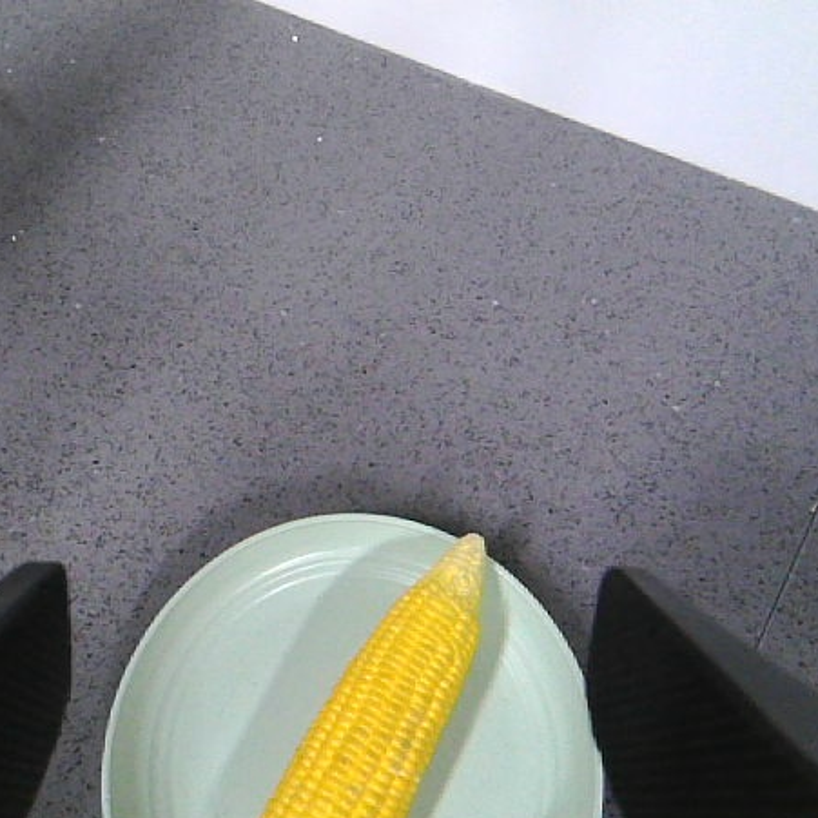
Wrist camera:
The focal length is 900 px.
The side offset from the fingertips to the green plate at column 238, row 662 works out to 0.042 m left.
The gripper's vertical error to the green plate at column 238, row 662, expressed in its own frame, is 0.173 m down.
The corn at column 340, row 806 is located 0.229 m from the end effector's fingertips.
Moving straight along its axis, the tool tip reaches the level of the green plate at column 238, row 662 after 0.224 m.
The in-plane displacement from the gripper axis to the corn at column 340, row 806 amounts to 0.001 m right and 0.175 m down.
